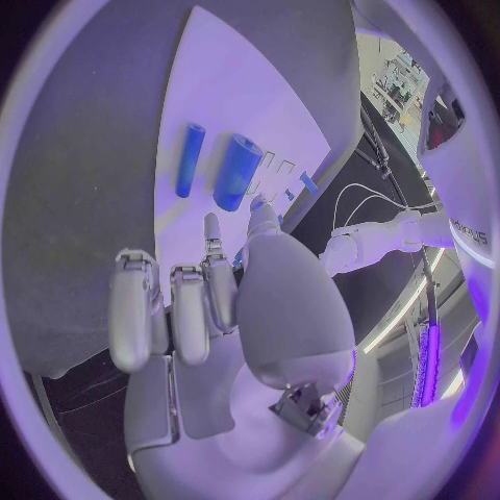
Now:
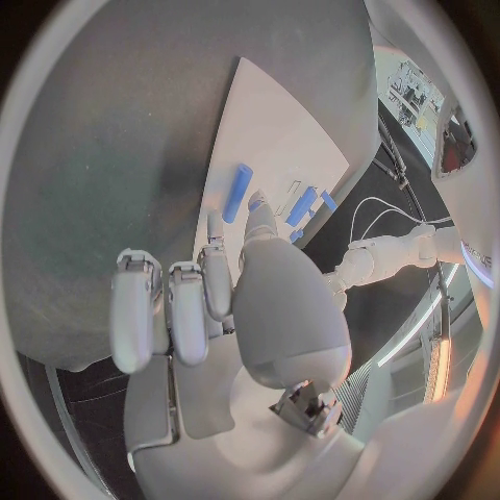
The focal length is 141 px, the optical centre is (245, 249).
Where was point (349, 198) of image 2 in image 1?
[331, 185]
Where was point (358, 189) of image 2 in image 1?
[341, 177]
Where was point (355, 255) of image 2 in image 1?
[339, 242]
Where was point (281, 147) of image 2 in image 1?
[251, 113]
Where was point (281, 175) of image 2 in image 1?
hidden
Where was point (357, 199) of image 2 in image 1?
[340, 186]
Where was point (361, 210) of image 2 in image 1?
[344, 197]
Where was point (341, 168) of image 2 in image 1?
[322, 151]
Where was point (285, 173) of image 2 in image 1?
[258, 145]
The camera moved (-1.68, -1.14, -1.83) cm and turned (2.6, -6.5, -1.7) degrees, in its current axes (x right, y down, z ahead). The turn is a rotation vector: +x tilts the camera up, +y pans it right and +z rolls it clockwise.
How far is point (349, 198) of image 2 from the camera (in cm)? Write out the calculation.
Match in image 1: (331, 185)
Lens distortion: too large to triangulate
Estimated depth: about 63.0 cm
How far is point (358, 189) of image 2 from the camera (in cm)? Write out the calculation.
Match in image 1: (341, 177)
Lens distortion: too large to triangulate
Estimated depth: about 58.1 cm
